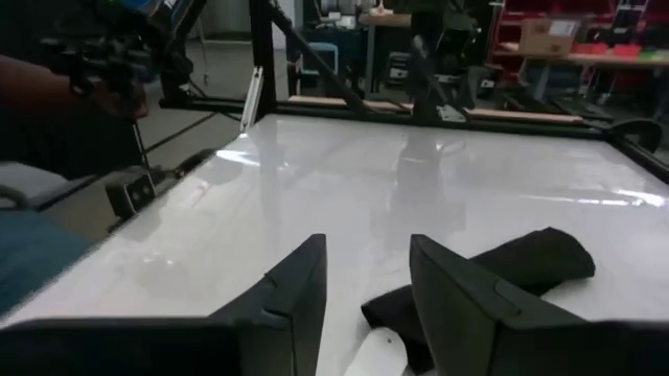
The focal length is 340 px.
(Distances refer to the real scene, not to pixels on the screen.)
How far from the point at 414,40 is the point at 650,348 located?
1.757 feet

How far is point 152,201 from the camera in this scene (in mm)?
413

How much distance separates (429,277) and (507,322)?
0.096 feet

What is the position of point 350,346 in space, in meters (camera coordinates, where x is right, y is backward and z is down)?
(0.013, -0.258, 0.120)

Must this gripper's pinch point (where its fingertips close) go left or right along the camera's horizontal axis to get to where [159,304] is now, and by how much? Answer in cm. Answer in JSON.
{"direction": "left", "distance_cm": 15.9}

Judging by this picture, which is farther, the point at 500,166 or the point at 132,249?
the point at 500,166

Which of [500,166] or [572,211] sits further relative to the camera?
[500,166]

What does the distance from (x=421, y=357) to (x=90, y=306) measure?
0.891 feet

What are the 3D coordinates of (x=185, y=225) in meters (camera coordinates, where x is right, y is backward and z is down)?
(-0.167, -0.381, 0.040)

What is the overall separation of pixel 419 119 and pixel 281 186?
0.358 m

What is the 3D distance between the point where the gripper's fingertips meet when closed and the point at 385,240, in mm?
266

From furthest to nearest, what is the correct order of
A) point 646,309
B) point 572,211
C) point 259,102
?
point 259,102
point 572,211
point 646,309

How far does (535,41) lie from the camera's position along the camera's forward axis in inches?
83.73

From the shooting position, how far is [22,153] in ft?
5.416

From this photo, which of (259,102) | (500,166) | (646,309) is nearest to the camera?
(646,309)

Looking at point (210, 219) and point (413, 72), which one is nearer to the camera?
point (210, 219)

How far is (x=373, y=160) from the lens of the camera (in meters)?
0.543

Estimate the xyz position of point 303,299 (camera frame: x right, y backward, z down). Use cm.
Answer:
(-0.6, -7.0, 2.3)

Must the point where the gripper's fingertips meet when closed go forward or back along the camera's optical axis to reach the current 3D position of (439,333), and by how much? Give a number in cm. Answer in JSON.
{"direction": "back", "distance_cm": 2.8}

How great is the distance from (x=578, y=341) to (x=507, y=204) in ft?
1.464

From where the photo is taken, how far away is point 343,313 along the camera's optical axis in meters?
0.284

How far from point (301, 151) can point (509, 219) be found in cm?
32.3

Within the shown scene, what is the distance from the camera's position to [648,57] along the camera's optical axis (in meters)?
2.225

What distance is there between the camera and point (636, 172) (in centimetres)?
53.5

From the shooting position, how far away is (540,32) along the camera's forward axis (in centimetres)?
209.8

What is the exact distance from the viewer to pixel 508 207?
436 mm

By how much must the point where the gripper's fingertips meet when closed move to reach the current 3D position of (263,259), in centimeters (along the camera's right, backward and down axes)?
(-8.0, -22.9, 5.1)
